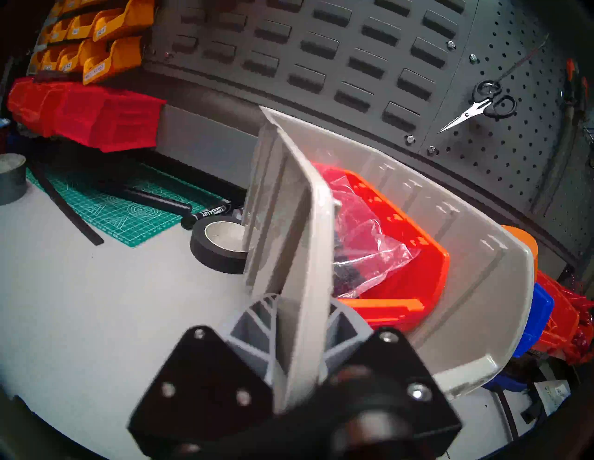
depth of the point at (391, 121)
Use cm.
31 cm
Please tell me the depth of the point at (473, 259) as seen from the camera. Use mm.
145 mm
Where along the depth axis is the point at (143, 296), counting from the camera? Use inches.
8 in
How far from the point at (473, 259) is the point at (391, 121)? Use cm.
24 cm
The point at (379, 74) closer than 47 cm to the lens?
yes
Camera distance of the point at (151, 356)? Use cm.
16 cm
